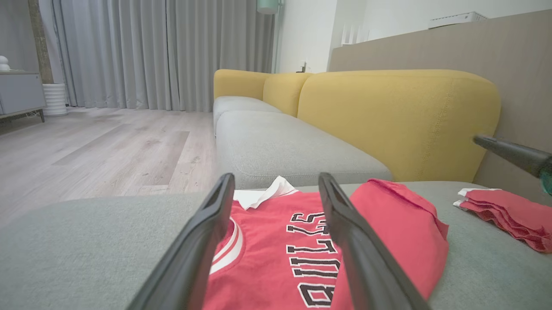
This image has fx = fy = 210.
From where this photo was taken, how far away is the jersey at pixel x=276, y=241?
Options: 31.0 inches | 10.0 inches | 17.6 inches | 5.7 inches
10.0 inches
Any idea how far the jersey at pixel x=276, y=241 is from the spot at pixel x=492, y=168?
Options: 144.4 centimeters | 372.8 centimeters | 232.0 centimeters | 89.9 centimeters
89.9 centimeters
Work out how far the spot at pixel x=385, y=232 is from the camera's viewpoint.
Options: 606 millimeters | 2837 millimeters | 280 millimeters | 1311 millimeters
280 millimeters
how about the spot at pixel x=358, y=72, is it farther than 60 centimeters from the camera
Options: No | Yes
Yes
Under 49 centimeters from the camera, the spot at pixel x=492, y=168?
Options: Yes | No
No
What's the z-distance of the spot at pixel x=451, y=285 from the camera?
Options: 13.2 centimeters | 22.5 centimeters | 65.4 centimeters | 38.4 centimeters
22.5 centimeters
